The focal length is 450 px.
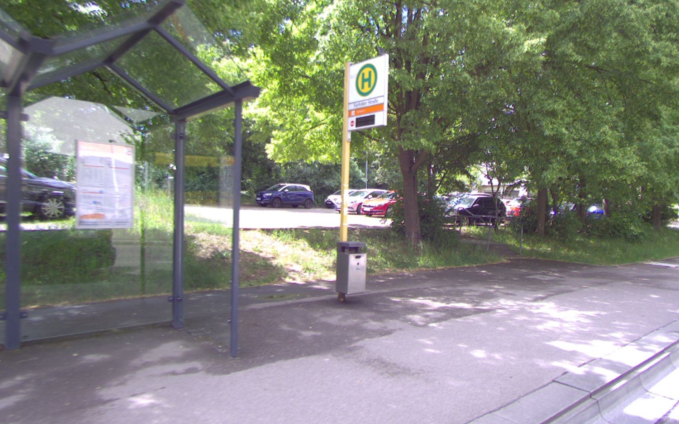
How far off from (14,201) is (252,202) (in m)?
26.6

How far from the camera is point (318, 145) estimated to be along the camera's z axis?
16.1 m

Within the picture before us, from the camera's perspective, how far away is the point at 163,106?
4912 millimetres

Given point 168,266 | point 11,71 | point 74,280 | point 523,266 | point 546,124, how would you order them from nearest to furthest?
1. point 11,71
2. point 74,280
3. point 168,266
4. point 546,124
5. point 523,266

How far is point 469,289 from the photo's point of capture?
7727mm

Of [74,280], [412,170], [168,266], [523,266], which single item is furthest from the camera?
[412,170]

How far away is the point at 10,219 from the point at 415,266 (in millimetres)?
8232

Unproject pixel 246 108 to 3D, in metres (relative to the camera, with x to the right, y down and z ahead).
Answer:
(-0.81, -0.86, 3.92)

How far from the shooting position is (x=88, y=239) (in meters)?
8.66

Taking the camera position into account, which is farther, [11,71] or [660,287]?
[660,287]

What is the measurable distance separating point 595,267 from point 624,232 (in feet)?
42.9

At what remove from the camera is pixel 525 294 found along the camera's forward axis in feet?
24.6

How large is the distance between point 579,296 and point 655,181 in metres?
8.00

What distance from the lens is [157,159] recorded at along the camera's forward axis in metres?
8.29

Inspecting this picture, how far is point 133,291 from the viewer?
677 cm

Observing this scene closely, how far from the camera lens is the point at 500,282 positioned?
8.75 meters

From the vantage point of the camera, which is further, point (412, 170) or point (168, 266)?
point (412, 170)

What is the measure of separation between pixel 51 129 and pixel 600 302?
8.91 meters

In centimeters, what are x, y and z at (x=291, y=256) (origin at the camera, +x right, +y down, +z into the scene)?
(-103, 93, 967)

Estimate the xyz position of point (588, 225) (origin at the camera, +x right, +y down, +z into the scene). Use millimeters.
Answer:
(12468, 661, 22426)

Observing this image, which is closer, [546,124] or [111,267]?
[111,267]

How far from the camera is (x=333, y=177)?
1392 inches

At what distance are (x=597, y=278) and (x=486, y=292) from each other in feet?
12.9
